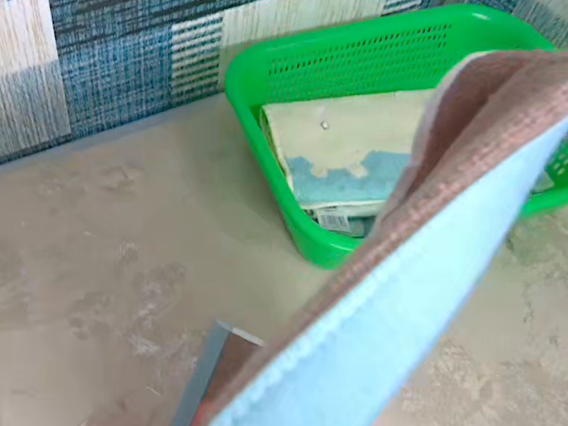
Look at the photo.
> Where along the depth axis is the folded towel located at (342,148), counting from the camera?
(A) 301 millimeters (B) 1287 millimeters (C) 623 millimeters (D) 146 millimeters
(C) 623 millimeters
> How far does the point at (524,308) lie from the point of view of this shot?
(A) 626 millimeters (B) 1308 millimeters
(A) 626 millimeters
> How far are the point at (395,6) and the folded towel located at (342,148) from each other?
(A) 70 millimeters (B) 34 millimeters (C) 146 millimeters (D) 305 millimeters
(D) 305 millimeters
> How far off is the point at (390,30) from whoever took this picture?
(A) 689 millimeters (B) 1392 millimeters
(A) 689 millimeters
> I'd like the distance from the camera to the point at (80,157).
(A) 325 millimeters (B) 1177 millimeters (C) 619 millimeters
(C) 619 millimeters
> Say the depth of the point at (154,10).
(A) 1486 millimeters (B) 935 millimeters (C) 588 millimeters
(C) 588 millimeters
> What is the depth value of the point at (395,6)?
(A) 1220 millimeters (B) 1816 millimeters (C) 820 millimeters (D) 2703 millimeters
(C) 820 millimeters
> What's the depth of the point at (200,148) in this frame?
(A) 658 millimeters (B) 463 millimeters
(A) 658 millimeters
